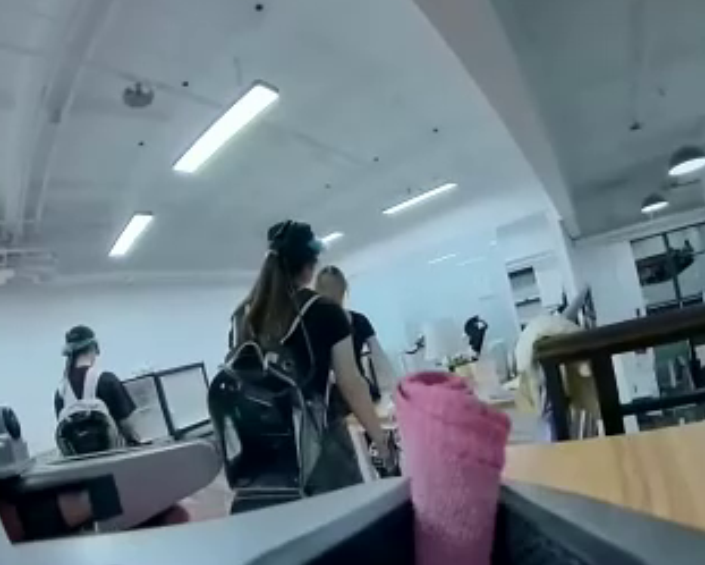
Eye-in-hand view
(1) Point (683, 264) further away than the cloth located at (449, 523)? Answer in JSON.
Solution: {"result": true}
(2) Point (320, 64) further away than point (239, 205)? Answer in JSON.
Solution: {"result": false}
(3) Point (490, 191) further away than point (191, 128)? Answer in JSON.
Solution: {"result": true}
